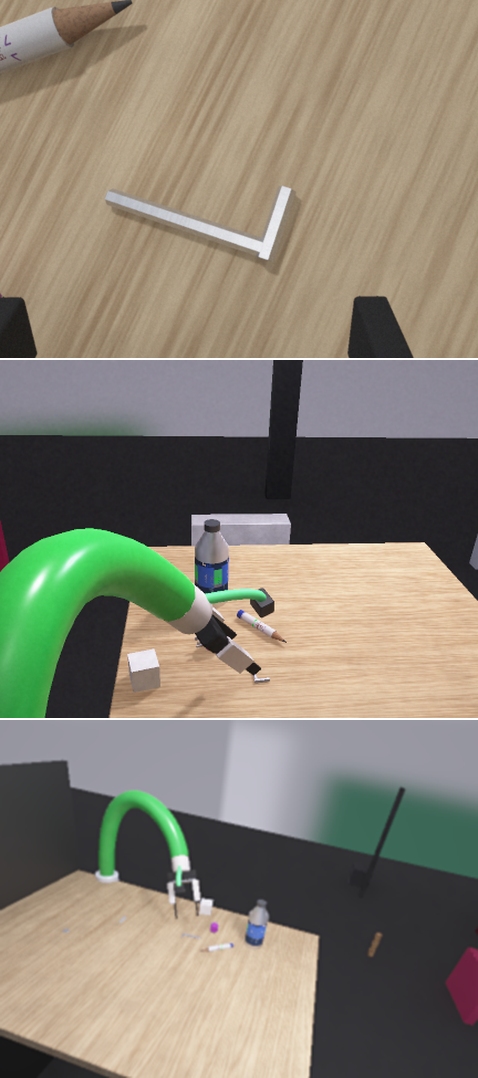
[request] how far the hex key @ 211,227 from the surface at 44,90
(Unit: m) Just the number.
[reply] 0.091
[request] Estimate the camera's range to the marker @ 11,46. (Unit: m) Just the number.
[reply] 0.179
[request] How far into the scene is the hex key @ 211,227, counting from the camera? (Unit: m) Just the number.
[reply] 0.159
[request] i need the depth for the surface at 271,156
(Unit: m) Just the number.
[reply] 0.166
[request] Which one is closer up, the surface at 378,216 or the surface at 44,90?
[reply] surface at 378,216
